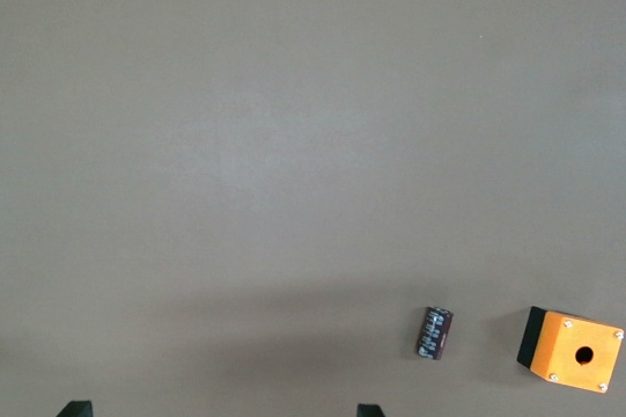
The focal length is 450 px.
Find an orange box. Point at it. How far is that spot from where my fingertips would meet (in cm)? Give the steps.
Where the fingertips would meet: at (229, 415), depth ~ 16.4 cm
Orange box: at (568, 349), depth ~ 51.5 cm
Ahead = object depth - fingertip depth = 51.5 - 16.4 = 35.1 cm
Right of the fingertips ~ 37.1 cm
Down from the fingertips ~ 5.3 cm
Straight-line distance = sqrt(ahead**2 + right**2 + down**2) = sqrt(35.1**2 + 37.1**2 + 5.3**2) = 51.3 cm
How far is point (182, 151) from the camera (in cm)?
56.4
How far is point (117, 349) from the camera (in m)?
0.591
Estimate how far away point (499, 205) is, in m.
0.558
